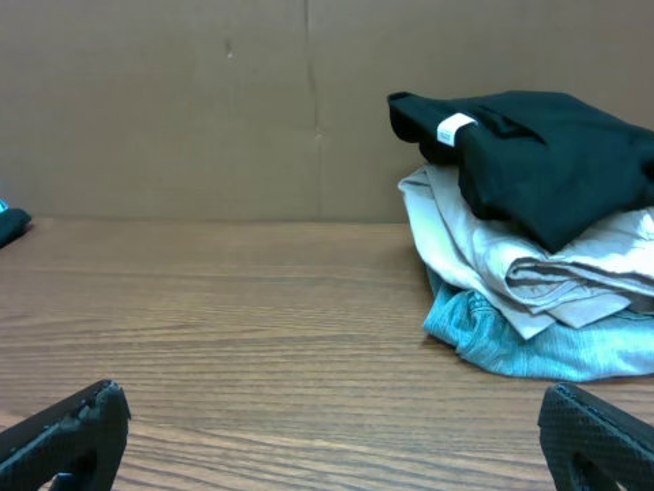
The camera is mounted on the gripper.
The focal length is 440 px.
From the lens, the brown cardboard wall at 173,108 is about 23.4 inches away.
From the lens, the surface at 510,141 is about 14.4 inches away.
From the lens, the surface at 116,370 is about 15.0 inches away.
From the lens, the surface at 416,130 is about 16.6 inches away.
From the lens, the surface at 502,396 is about 13.1 inches away.
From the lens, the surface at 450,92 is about 21.0 inches away.
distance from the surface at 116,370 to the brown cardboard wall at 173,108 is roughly 14.2 inches
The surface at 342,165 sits 23.7 inches from the camera.
